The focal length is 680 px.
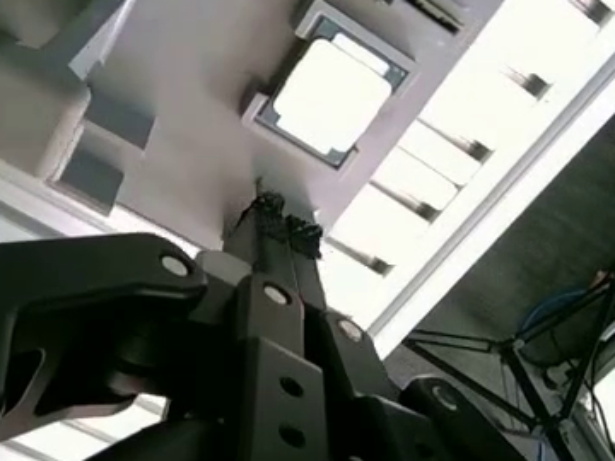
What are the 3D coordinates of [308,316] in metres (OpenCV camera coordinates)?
(0.000, 0.017, 0.133)

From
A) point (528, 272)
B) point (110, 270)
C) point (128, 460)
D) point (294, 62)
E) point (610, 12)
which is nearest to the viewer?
point (128, 460)

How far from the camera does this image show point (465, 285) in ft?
4.676

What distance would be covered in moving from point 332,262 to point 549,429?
89.0cm

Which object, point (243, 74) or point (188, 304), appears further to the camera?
point (243, 74)

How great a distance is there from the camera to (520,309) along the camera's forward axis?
1463mm

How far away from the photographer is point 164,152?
0.336 m

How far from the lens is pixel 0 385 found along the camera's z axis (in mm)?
70

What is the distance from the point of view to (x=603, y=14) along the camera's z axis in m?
0.337

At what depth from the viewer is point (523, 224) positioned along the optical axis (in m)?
1.371

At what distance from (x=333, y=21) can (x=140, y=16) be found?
8.6cm

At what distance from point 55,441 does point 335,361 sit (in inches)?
14.63

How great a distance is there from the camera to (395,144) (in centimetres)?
34.8

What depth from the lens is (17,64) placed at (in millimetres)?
177

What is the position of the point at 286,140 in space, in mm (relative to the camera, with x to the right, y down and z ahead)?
(-11, -42, 327)

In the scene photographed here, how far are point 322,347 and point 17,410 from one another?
0.053 metres

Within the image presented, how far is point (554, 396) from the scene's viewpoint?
4.823 feet

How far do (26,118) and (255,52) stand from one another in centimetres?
15.5

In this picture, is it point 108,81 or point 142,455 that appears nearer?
point 142,455

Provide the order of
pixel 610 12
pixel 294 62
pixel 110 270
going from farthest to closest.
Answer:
1. pixel 610 12
2. pixel 294 62
3. pixel 110 270

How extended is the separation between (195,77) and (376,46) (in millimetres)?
83

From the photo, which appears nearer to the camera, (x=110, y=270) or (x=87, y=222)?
(x=110, y=270)

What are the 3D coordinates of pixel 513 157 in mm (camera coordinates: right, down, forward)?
(103, -36, 363)
